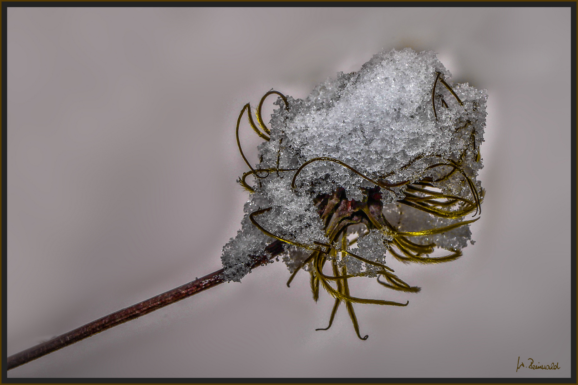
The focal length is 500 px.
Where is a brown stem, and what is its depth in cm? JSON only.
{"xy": [132, 312], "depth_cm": 6.7}
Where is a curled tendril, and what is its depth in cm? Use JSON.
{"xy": [442, 101], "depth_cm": 5.9}
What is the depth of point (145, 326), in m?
0.076
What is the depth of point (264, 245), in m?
0.064
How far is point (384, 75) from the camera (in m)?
0.058
